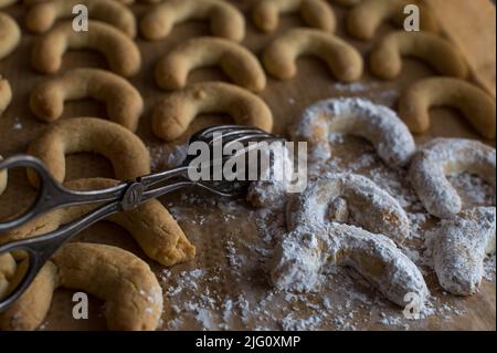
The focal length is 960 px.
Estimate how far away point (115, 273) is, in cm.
39.9
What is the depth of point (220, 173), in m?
0.442
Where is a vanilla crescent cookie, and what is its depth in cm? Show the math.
Location: (345, 252)
Endpoints: (275, 250), (420, 272)
Size in pixels = sqrt((420 - 275)^2 + (272 - 250)^2) = 147 px
True size: about 6.4 cm
Depth = focal length * true size / size in pixels = 960 * 6.4 / 147 = 41.8 cm
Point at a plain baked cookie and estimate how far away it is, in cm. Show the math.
Location: (91, 142)
Endpoints: (30, 144), (147, 151)
Size in pixels = sqrt((147 - 30)^2 + (151 - 144)^2) = 117 px
True size: about 5.5 cm
Depth = focal length * true size / size in pixels = 960 * 5.5 / 117 = 45.1 cm
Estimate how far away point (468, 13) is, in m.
0.555
